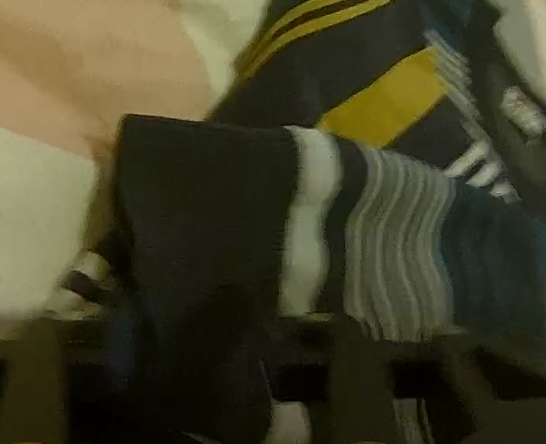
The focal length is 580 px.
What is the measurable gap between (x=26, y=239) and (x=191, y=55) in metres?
0.092

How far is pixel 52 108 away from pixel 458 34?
0.266m

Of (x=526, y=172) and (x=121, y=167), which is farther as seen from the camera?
(x=526, y=172)

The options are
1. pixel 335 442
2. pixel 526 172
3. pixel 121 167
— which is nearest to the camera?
pixel 335 442

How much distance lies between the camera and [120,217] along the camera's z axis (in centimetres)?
15.5

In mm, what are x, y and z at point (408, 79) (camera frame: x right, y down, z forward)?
(68, -69, 279)

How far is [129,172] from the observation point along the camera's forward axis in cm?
15.7

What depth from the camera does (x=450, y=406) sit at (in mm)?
79

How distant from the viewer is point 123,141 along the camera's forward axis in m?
0.159

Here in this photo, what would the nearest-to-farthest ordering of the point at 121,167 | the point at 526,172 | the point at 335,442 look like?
the point at 335,442
the point at 121,167
the point at 526,172

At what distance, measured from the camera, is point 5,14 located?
147mm

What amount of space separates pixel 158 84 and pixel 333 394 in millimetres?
135

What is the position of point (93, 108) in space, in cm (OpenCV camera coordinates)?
(-5.3, -3.3, 16.6)

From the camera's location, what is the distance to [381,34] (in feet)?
0.855

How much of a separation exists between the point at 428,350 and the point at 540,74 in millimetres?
427

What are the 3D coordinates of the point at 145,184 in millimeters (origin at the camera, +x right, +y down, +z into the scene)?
(-35, -10, 157)

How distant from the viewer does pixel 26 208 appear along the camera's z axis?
0.141 metres

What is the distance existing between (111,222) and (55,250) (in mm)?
20

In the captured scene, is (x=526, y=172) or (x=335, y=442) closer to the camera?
(x=335, y=442)

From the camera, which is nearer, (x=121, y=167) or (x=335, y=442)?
(x=335, y=442)

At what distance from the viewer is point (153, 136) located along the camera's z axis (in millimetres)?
162

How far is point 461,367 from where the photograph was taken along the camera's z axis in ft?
0.281

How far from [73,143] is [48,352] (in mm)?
86
